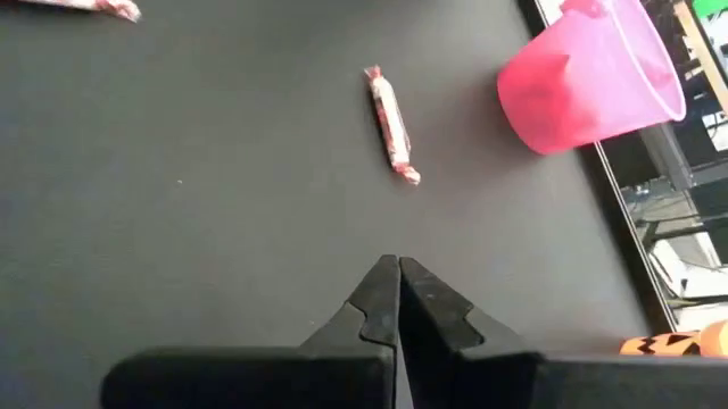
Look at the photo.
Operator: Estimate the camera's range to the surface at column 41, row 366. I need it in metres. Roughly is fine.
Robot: 0.12 m
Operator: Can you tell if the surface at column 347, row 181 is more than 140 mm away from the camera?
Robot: yes
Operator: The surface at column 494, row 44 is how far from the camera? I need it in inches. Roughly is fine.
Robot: 16 in
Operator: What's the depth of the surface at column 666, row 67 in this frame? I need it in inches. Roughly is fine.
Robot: 15 in
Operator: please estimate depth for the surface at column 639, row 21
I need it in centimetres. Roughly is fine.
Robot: 37 cm
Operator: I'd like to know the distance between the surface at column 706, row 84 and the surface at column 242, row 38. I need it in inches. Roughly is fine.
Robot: 119 in
